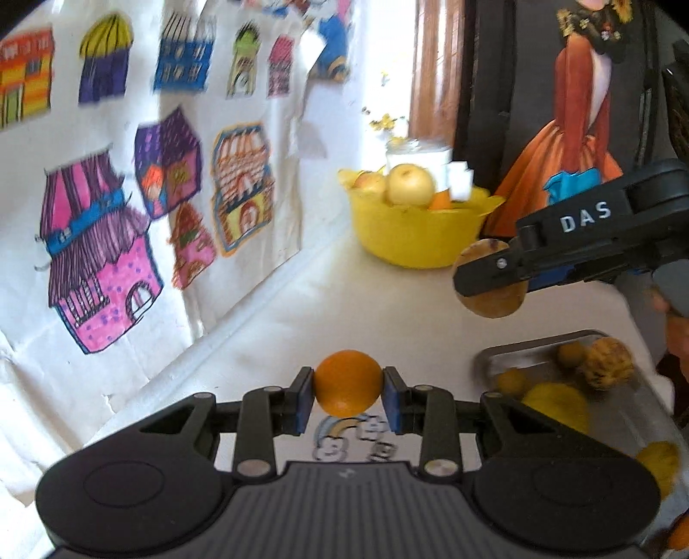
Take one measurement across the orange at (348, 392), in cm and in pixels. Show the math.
Physical size ≈ 3.0 cm
Endpoints: (348, 350), (348, 416)
Size in pixels = 416 - 350 = 66 px
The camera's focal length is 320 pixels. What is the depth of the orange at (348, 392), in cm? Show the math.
Distance from the camera = focal length · physical size / size in pixels = 320 · 3.0 / 66 = 14.5 cm
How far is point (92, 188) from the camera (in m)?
0.122
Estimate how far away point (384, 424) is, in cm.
21.8
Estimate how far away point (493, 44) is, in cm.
47.7
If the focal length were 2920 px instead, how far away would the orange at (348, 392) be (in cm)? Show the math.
Distance from the camera = focal length · physical size / size in pixels = 2920 · 3.0 / 66 = 132.7 cm
